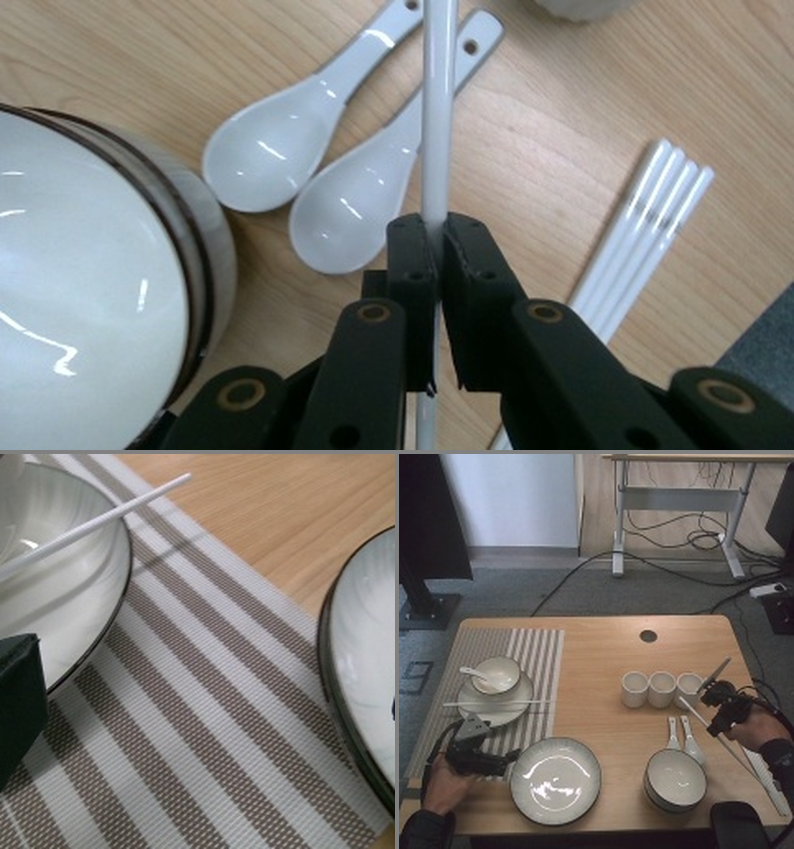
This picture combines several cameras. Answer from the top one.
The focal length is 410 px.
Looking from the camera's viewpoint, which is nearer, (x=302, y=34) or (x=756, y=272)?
(x=302, y=34)

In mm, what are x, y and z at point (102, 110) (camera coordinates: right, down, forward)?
(-135, -53, 185)

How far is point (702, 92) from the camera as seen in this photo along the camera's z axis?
0.189 m

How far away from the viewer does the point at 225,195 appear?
0.170 metres

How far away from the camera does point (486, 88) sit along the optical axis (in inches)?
7.36

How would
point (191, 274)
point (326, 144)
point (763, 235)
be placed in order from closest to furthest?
point (191, 274) → point (326, 144) → point (763, 235)

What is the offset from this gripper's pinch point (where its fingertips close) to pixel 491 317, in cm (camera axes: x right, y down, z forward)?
(0.9, 0.9, -3.6)

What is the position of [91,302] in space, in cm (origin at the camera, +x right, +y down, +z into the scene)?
(-10.6, 2.7, 14.0)

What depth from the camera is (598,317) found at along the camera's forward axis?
0.654 ft

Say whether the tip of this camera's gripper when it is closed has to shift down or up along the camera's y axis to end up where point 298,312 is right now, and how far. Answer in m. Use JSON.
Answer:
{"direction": "down", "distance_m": 0.035}

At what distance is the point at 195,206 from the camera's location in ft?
0.446

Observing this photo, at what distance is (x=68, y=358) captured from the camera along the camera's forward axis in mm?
141

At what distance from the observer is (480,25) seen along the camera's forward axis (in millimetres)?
176

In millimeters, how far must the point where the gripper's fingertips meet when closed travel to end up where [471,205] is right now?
89

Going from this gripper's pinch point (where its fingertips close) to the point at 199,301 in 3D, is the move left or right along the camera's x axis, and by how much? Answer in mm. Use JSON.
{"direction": "left", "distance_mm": 69}

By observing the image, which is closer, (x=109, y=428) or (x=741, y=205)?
(x=109, y=428)

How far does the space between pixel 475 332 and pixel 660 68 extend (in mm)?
180

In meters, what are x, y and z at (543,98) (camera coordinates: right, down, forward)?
(0.069, -0.059, 0.188)

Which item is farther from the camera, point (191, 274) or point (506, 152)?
point (506, 152)

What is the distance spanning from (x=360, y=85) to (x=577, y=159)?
0.353 feet

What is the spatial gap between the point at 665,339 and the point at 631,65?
13.8 cm

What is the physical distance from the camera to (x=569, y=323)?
68 mm

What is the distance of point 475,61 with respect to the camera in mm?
175

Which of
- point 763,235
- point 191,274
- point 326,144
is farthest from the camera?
point 763,235

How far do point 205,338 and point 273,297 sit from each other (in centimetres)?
6.9

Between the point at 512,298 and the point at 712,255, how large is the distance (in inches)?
7.29

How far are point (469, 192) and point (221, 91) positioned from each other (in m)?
0.124
